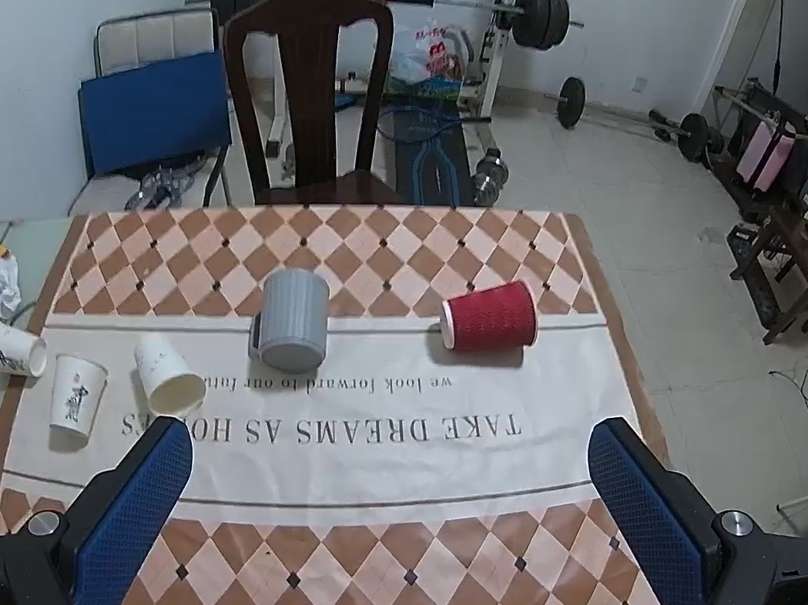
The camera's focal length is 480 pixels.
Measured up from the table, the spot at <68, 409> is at 5.3 centimeters.
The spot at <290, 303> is 8.2 centimeters above the table.
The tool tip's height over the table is 40.6 centimeters.
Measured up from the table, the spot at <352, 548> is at 0.0 centimeters.
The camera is 52.8 centimeters above the table.
